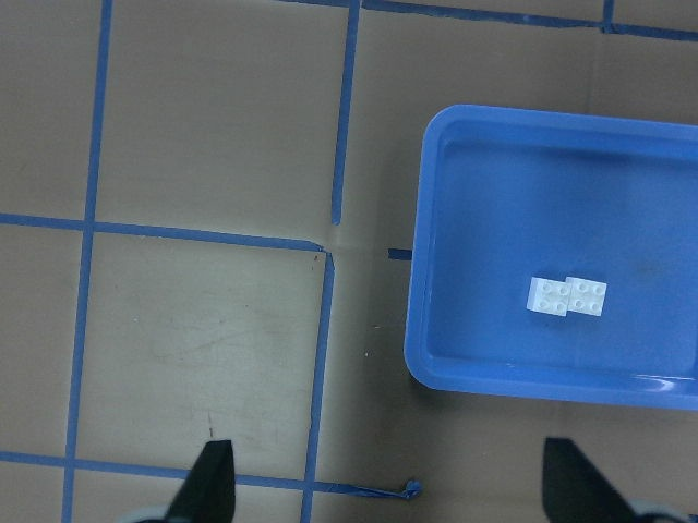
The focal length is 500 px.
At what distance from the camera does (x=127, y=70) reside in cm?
49.9

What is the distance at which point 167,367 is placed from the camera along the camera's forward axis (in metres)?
0.508

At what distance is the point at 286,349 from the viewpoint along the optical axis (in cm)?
50.6

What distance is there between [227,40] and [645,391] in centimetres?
52.4

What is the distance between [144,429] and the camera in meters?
0.510

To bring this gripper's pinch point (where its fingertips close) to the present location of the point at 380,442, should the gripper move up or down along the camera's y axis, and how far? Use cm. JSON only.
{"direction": "down", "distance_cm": 12.5}

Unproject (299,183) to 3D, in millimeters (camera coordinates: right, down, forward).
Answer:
(-54, -77, 500)

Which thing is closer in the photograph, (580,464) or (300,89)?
(580,464)

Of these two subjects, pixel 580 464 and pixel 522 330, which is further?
pixel 522 330

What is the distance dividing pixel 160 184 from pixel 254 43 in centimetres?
16.8

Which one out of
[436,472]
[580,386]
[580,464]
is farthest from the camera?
[436,472]

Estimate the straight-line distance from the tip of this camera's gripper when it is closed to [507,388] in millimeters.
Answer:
346

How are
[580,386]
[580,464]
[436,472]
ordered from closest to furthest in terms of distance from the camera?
[580,464] < [580,386] < [436,472]

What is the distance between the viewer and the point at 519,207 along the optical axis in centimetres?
49.7

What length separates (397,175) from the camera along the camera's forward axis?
49.8 centimetres

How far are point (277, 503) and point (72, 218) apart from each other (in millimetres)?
354

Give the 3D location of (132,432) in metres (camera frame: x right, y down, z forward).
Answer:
(-0.224, 0.174, 0.511)

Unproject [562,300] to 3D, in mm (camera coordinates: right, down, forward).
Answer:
(198, 38, 480)

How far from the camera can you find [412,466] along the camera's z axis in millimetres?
508

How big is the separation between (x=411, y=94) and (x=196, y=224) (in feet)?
0.817

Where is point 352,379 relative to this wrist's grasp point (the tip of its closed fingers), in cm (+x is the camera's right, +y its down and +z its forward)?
(-1.3, 6.1, 34.5)

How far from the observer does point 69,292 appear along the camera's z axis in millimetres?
506

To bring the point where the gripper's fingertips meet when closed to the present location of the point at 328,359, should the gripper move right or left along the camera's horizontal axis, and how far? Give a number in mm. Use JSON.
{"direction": "left", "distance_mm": 37}

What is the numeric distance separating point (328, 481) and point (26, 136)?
0.460 meters

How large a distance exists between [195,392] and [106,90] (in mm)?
314

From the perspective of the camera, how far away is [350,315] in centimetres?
50.3
